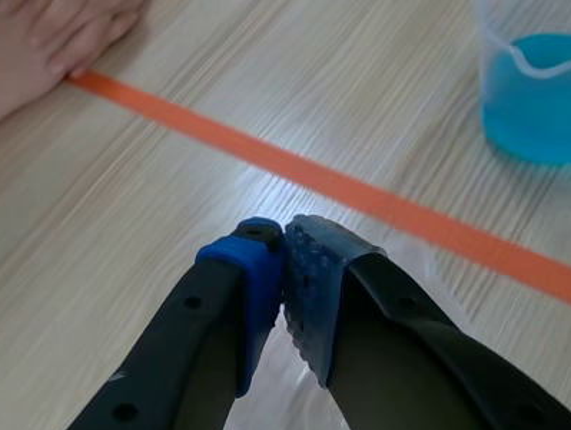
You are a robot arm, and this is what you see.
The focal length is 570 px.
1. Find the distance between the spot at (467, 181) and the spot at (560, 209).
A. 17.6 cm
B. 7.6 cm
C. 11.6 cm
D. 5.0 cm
D
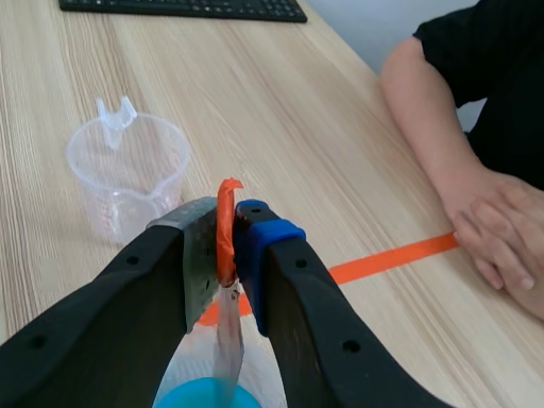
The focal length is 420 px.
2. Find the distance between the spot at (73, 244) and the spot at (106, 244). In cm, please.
2.7 cm
